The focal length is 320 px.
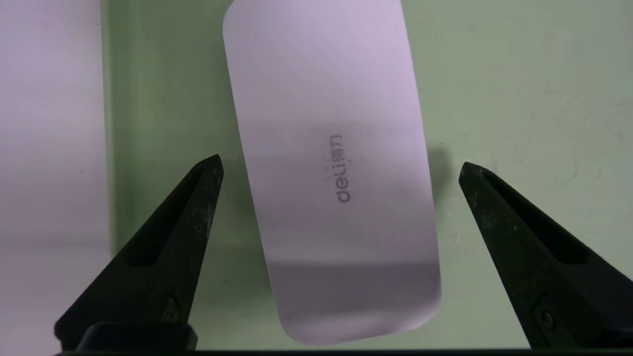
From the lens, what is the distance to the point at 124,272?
0.232ft

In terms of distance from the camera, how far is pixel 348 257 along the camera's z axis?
0.108 metres

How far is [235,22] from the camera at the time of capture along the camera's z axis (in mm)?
103

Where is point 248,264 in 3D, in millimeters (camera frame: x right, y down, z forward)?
(-30, 37, 138)

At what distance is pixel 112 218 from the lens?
13.7cm

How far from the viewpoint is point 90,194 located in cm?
13.6

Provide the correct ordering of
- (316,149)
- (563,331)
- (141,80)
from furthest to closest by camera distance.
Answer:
1. (141,80)
2. (316,149)
3. (563,331)

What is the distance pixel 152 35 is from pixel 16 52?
0.186 feet

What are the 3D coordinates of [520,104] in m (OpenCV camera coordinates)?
(0.088, -0.033, 0.136)

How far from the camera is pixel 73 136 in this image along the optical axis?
133mm

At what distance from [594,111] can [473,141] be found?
5.5 centimetres

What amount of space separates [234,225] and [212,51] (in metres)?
0.072

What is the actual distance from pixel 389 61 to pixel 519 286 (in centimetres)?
7.7

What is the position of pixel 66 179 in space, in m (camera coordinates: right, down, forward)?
(-0.107, 0.000, 0.135)

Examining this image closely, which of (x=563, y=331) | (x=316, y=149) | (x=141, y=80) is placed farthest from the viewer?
(x=141, y=80)

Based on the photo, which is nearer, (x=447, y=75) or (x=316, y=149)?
(x=316, y=149)

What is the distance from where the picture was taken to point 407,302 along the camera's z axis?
114 millimetres

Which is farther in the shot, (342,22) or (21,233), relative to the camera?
(21,233)

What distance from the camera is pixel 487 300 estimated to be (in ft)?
0.473

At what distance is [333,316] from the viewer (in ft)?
0.372

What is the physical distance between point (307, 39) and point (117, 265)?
84 mm

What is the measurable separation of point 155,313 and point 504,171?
0.141 m
